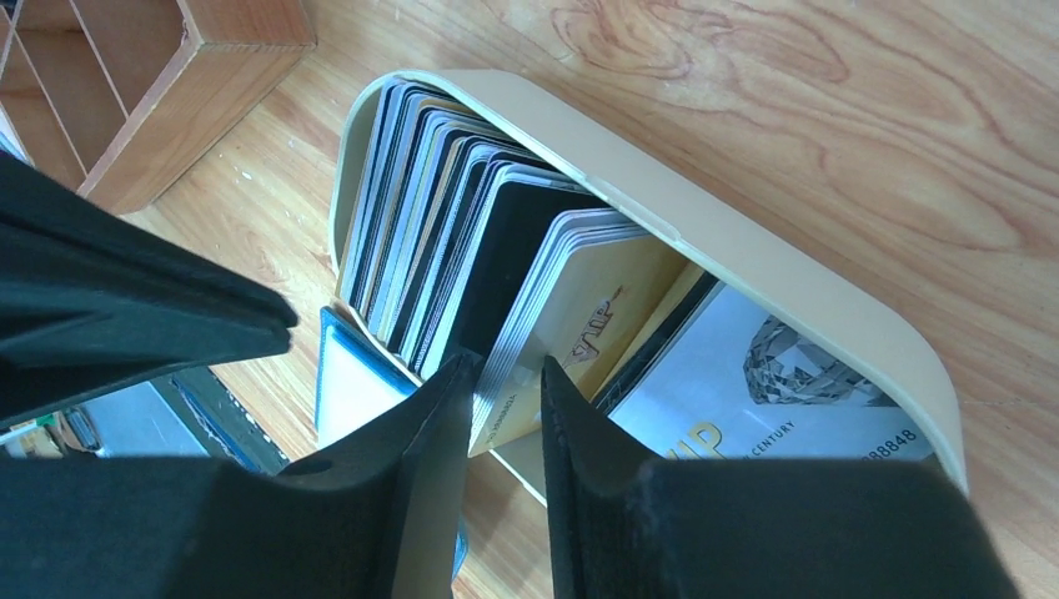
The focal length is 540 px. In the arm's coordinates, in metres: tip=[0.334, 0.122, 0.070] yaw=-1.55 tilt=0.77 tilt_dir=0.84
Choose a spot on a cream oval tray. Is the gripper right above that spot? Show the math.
Cream oval tray: at (774, 275)
Going straight down, the gripper lands at: (593, 309)
Offset right in the picture ≈ 0.063 m
Offset up in the picture ≈ 0.036 m
Picture right, in the arm's axes = (cos(yaw), sin(yaw)) = (cos(-1.55), sin(-1.55)) = (0.021, -1.000)
Picture up, in the arm's axes = (-sin(yaw), cos(yaw)) = (1.000, 0.021)
Move = offset right × picture right + offset up × picture up = 0.063 × (0.021, -1.000) + 0.036 × (1.000, 0.021) = (0.037, -0.062) m
Goal = tip + move = (0.334, 0.122) + (0.037, -0.062) = (0.371, 0.060) m
Length of the move = √(0.037² + (-0.062)²) = 0.072 m
Lined up (within 0.02 m)? 0.072 ≥ 0.02, so no
